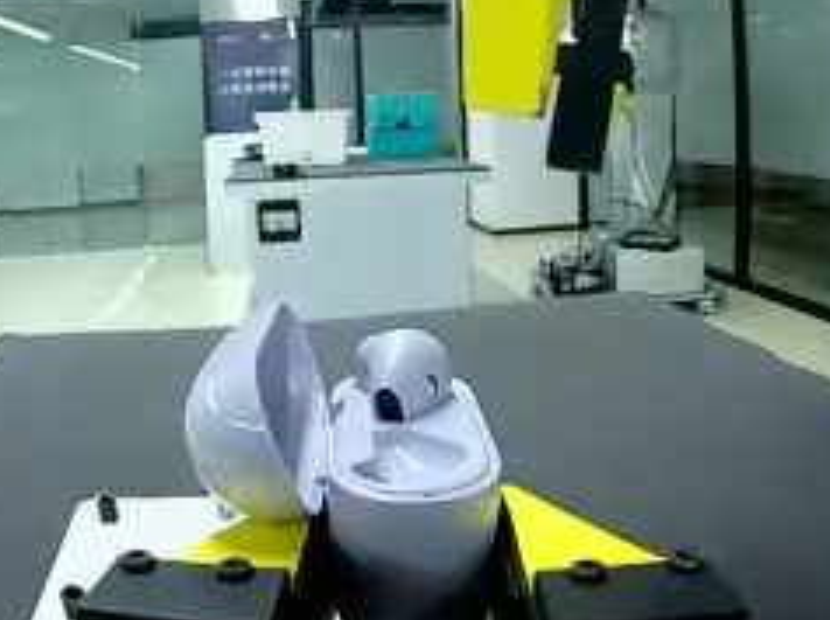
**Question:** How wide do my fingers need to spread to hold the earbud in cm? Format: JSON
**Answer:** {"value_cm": 1.5}

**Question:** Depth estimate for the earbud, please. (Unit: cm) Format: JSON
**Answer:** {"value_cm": 11.1}

